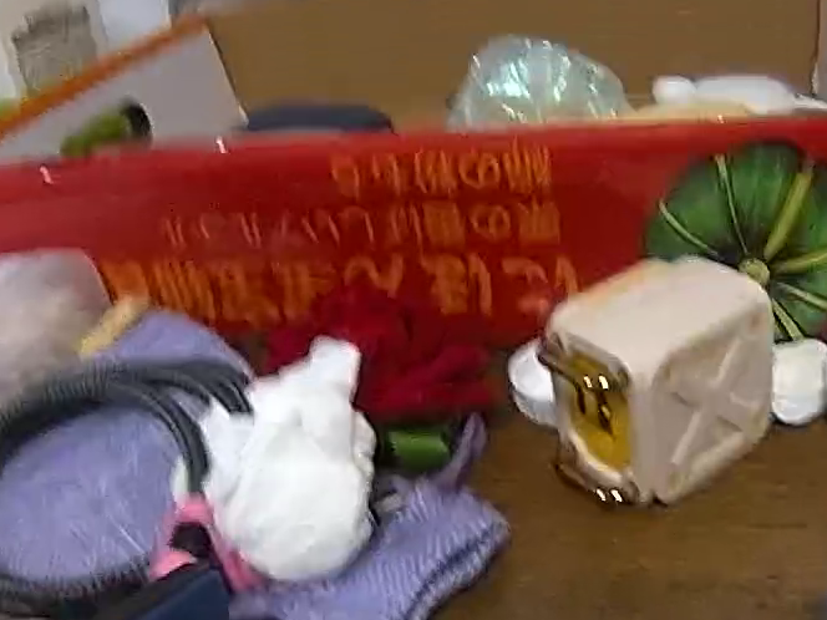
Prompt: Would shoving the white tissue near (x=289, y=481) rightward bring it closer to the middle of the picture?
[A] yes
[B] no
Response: A

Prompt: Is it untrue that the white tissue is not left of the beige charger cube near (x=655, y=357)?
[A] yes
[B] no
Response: A

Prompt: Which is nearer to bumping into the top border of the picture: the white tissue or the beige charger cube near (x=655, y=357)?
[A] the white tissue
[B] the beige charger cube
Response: B

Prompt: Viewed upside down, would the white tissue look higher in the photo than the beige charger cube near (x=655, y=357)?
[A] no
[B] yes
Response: B

